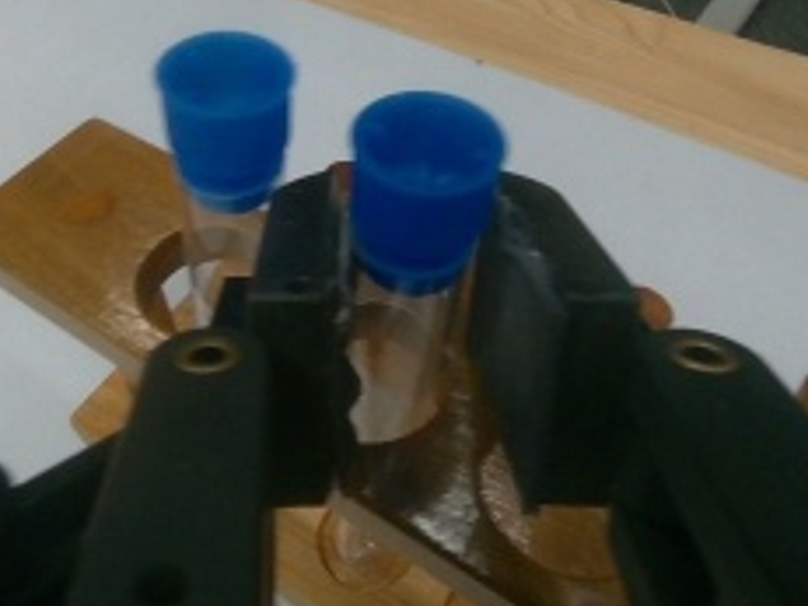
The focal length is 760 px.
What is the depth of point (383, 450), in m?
0.08
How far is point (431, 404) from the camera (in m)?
0.08
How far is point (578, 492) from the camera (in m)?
0.08
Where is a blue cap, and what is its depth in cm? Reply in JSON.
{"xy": [225, 71], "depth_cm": 9.0}
